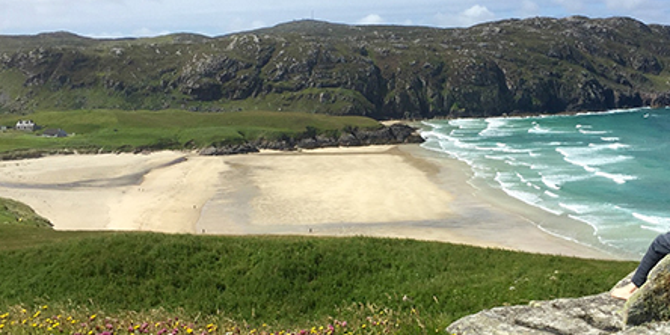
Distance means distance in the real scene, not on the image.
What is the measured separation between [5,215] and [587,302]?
56333mm

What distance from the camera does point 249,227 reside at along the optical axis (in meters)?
57.7

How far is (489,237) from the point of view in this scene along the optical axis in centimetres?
4925

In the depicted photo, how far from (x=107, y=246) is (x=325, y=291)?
34.6ft

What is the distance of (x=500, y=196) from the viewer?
214ft

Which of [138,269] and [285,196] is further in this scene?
[285,196]

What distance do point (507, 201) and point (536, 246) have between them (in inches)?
693

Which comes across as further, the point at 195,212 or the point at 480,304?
the point at 195,212

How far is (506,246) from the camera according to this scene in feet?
149

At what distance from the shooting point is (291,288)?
72.9 feet

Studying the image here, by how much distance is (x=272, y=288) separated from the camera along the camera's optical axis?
22307 mm

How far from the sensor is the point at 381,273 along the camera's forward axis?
2317cm

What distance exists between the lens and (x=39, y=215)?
6553cm

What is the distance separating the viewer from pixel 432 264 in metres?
24.3

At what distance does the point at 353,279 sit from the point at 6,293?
13723mm

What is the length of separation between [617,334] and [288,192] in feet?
221

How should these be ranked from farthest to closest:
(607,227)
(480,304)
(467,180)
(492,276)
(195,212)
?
(467,180) → (195,212) → (607,227) → (492,276) → (480,304)

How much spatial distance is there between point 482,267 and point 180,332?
17.2m

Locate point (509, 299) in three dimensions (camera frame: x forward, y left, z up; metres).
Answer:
(18.78, -5.75, -4.37)

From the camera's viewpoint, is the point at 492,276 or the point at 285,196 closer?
the point at 492,276

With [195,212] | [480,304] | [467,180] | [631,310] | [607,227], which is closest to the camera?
[631,310]

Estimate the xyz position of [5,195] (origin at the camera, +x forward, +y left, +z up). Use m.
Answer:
(76.45, 40.53, -3.44)

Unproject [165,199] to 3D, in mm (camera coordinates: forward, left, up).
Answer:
(72618, 20302, -3916)
